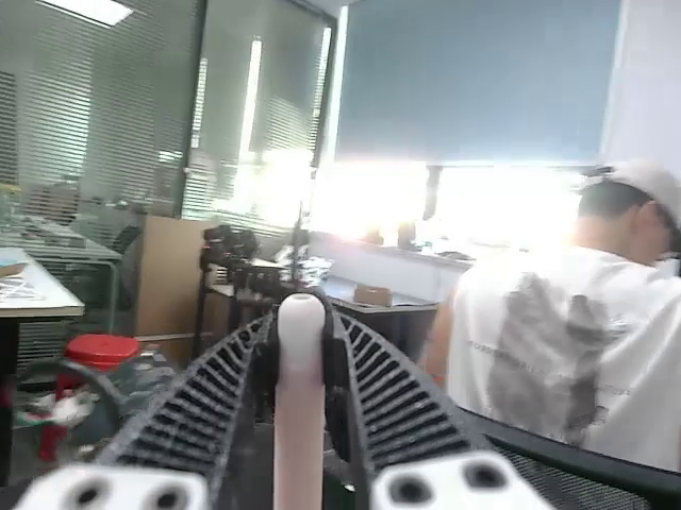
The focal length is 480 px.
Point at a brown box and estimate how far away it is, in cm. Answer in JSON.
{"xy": [168, 276], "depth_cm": 222.0}
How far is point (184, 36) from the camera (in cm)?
234.1
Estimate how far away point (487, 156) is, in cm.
187.3
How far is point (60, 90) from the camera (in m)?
2.133
